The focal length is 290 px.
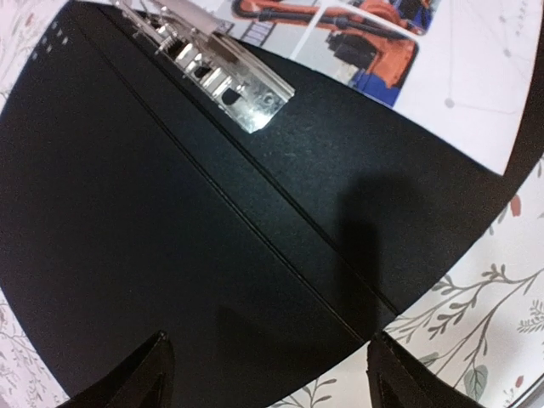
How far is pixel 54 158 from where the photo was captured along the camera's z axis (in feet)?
0.510

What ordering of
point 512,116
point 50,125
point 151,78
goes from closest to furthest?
point 512,116 < point 151,78 < point 50,125

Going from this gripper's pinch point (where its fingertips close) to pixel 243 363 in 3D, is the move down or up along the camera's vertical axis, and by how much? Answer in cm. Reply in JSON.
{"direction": "down", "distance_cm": 3.0}

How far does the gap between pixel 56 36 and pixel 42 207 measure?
13.2 centimetres

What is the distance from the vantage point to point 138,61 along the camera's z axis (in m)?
0.138

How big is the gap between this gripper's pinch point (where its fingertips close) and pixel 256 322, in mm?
37

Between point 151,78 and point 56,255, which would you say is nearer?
point 151,78

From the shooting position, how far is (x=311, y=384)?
125 mm

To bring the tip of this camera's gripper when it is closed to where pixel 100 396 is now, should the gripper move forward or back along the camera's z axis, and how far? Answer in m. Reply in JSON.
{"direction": "back", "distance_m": 0.041}

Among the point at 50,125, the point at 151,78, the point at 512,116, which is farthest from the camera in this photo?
the point at 50,125

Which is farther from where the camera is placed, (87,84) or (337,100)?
(87,84)

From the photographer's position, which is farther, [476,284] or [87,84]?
[87,84]

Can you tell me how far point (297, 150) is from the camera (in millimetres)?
121

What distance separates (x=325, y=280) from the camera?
121 millimetres

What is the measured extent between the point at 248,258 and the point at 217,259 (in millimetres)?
15

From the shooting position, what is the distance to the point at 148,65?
0.448ft

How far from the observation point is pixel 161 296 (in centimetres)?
13.9

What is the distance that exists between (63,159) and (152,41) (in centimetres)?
9.4

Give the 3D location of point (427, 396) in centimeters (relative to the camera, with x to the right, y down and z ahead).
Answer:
(3.9, 4.8, 5.3)

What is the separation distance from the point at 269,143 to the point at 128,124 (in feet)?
0.260

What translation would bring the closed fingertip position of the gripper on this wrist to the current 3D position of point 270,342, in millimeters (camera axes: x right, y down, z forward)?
(0, 16, 35)

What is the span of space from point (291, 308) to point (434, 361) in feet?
0.259

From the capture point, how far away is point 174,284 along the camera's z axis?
137mm

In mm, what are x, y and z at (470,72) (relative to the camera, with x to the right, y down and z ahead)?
(92, -58, 102)

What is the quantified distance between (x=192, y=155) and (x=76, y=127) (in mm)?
89

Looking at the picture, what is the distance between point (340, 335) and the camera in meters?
0.120

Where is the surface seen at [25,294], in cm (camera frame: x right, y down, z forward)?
(-20.2, 7.9, 17.3)
